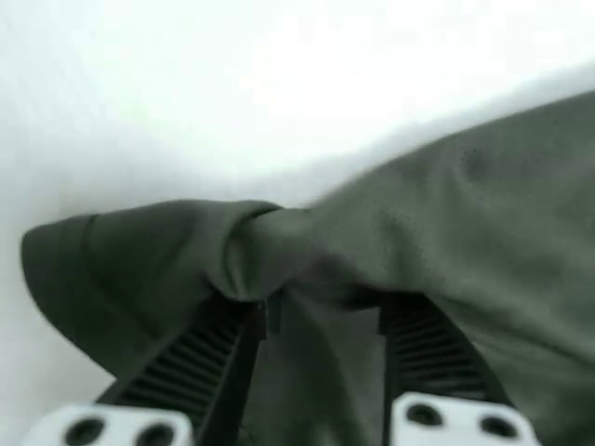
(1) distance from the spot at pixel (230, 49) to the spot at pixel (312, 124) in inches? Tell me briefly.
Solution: Roughly 1.2 inches in a straight line.
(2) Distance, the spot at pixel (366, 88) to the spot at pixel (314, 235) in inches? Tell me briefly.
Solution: Close to 1.7 inches.
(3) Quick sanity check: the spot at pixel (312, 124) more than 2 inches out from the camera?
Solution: Yes.
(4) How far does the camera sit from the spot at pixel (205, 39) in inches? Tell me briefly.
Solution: Somewhere near 4.3 inches.
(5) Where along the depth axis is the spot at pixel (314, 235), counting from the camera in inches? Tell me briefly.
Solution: Looks like 4.6 inches.
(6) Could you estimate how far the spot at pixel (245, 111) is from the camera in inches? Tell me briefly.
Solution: The spot at pixel (245, 111) sits about 4.6 inches away.
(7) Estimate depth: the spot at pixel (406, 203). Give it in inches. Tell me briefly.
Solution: Depth: 4.5 inches.
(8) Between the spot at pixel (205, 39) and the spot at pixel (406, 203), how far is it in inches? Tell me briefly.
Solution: Just about 2.7 inches.
